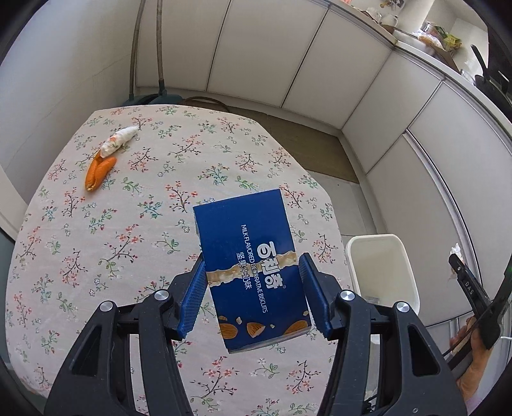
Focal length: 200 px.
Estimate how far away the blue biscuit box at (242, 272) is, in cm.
11.0
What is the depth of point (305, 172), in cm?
43.1
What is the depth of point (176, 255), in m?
0.24
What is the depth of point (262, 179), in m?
0.37
